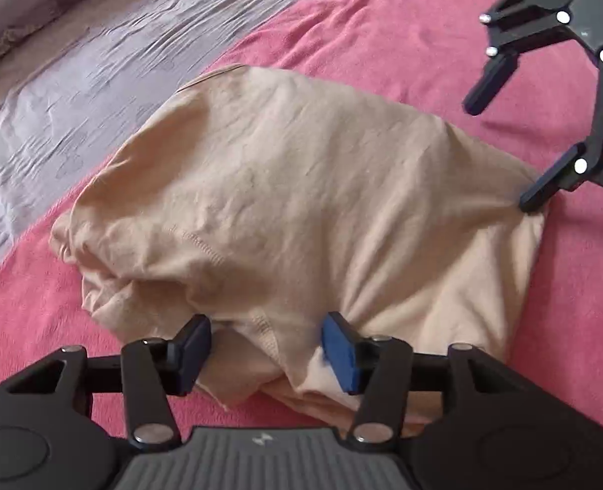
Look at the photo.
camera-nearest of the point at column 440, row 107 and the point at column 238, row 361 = point at column 238, row 361
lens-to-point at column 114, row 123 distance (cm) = 31
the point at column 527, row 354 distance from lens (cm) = 15
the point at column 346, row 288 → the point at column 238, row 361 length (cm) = 6
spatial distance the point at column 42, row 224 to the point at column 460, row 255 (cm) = 29
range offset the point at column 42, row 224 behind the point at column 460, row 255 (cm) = 6
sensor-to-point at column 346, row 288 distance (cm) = 17
